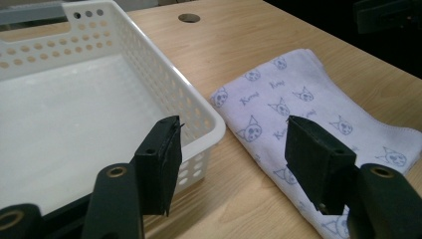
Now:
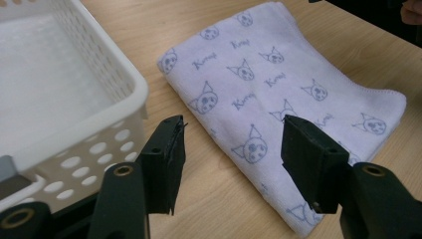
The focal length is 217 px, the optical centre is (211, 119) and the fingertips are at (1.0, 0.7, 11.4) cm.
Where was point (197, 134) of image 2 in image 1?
[242, 158]
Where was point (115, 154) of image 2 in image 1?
[189, 178]
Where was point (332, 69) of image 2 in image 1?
[356, 107]
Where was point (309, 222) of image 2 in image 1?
[341, 236]
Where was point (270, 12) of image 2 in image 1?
[300, 57]
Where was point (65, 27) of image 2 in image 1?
[133, 64]
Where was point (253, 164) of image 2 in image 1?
[292, 185]
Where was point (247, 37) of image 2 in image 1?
[282, 78]
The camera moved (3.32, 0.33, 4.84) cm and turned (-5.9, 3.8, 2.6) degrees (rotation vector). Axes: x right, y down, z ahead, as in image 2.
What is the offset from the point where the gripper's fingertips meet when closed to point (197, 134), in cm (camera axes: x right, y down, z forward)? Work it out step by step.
In image 1: (242, 158)
Lens distortion: small
Corrected for the turn = (242, 158) rotated by (5.9, -3.8, -2.6) degrees = (228, 134)
Shift in x = 228 - 197 = 31 px
Pixels from centre = 228 - 211 = 17 px
Depth = (focal length · move right - pixels from centre · move ahead) / shift = (217 · 3.32 - 17 · 4.84) / 31 = (720.44 - 82.28) / 31 = 638.16 / 31 = 20.6 cm
Right of the camera = (x - centre x) · depth / focal length = (197 - 211) · 20.6 / 217 = -1.3 cm
Down from the camera = (y - centre y) · depth / focal length = (134 - 119) · 20.6 / 217 = 1.4 cm
From the fingertips = (right, down, depth) - fingertips = (-1.3, 1.4, 20.6) - (1.0, 0.7, 11.4) = (-2.3, 0.7, 9.2) cm
Would closing now pinch that exact spot? no
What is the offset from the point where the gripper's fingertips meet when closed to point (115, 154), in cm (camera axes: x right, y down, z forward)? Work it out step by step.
In image 1: (189, 178)
Lens distortion: small
Corrected for the turn = (189, 178) rotated by (5.9, -3.8, -2.6) degrees = (177, 156)
Shift in x = 177 - 115 = 62 px
Pixels from centre = 177 - 211 = -34 px
Depth = (focal length · move right - pixels from centre · move ahead) / shift = (217 · 3.32 - (-34) · 4.84) / 62 = (720.44 - (-164.56)) / 62 = 885 / 62 = 14.3 cm
Right of the camera = (x - centre x) · depth / focal length = (115 - 211) · 14.3 / 217 = -6.3 cm
Down from the camera = (y - centre y) · depth / focal length = (154 - 119) · 14.3 / 217 = 2.3 cm
From the fingertips = (right, down, depth) - fingertips = (-6.3, 2.3, 14.3) - (1.0, 0.7, 11.4) = (-7.3, 1.6, 2.9) cm
Would closing now pinch that exact spot? no
